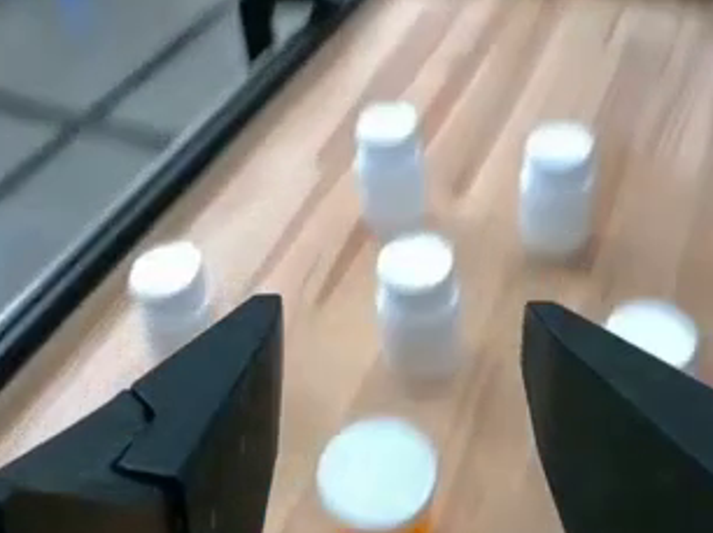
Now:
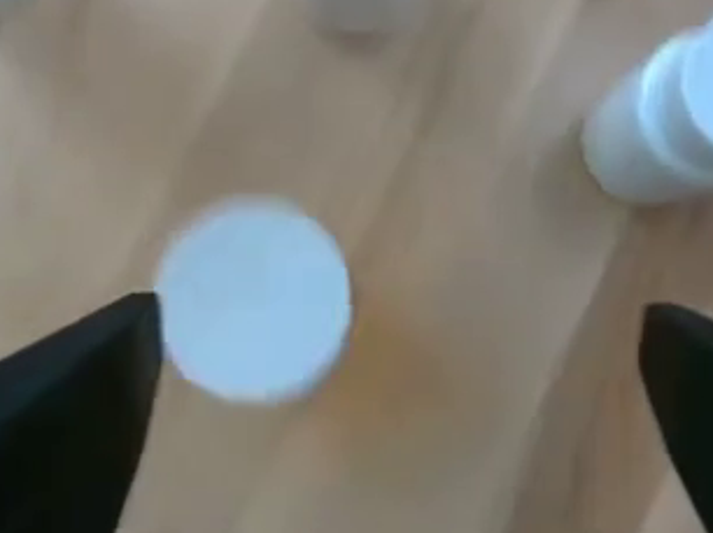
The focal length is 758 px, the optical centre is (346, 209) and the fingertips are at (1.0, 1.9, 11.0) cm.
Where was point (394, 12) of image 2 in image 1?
[445, 359]
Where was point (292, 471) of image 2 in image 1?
out of view
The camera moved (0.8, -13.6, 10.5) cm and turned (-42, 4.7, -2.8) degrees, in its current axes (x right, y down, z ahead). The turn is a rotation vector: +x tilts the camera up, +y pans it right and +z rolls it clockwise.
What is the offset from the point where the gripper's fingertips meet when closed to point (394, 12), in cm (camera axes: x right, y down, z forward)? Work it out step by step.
Same point in image 1: (445, 359)
Lens distortion: small
With the camera's turn undone = (445, 359) rotated by (42, -4.7, 2.8) degrees = (396, -238)
Disparity in y = -238 − 12 = -250 px
Pixels from centre = -238 − 209 = -447 px
Depth = (focal length × move down − pixels from centre × move ahead) / disparity = (758 × (-13.6) − (-447) × 10.5) / (-250) = (-10308.8 − (-4693.5)) / (-250) = -5615.3 / (-250) = 22.5 cm
Right of the camera = (x − centre x) × depth / focal length = (394 − 346) × 22.5 / 758 = 1.4 cm
Down from the camera = (y − centre y) × depth / focal length = (12 − 209) × 22.5 / 758 = -5.8 cm
From the fingertips = (right, down, depth) − fingertips = (1.4, -5.8, 22.5) − (1.0, 1.9, 11.0) = (0.4, -7.7, 11.5) cm
If I closed now, would that point be between the fingertips? no
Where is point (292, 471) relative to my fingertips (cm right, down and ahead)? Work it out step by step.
Same point in image 1: out of view, so can't triangulate
Estimated depth ≈ 22.9 cm
Right of the camera = (x − centre x) × depth / focal length = (292 − 346) × 22.9 / 758 = -1.6 cm
Down from the camera = (y − centre y) × depth / focal length = (471 − 209) × 22.9 / 758 = 7.9 cm
From the fingertips = (right, down, depth) − fingertips = (-1.6, 7.9, 22.9) − (1.0, 1.9, 11.0) = (-2.6, 6.0, 11.9) cm
If I closed now, would that point be between the fingertips? no
